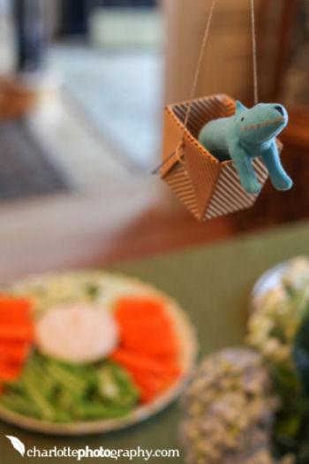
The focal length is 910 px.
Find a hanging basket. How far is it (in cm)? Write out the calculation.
Pixel: (200, 164)
Endpoints: (182, 102), (222, 215)
Apparent span = √((222 − 182)² + (215 − 102)²) = 120 px
Real span ≈ 12.0 cm
Distance = focal length × real span ÷ apparent span = 910 × 12.0 ÷ 120 = 91.0 cm
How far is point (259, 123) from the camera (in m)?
0.827
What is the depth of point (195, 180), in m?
0.919
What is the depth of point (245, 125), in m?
0.843
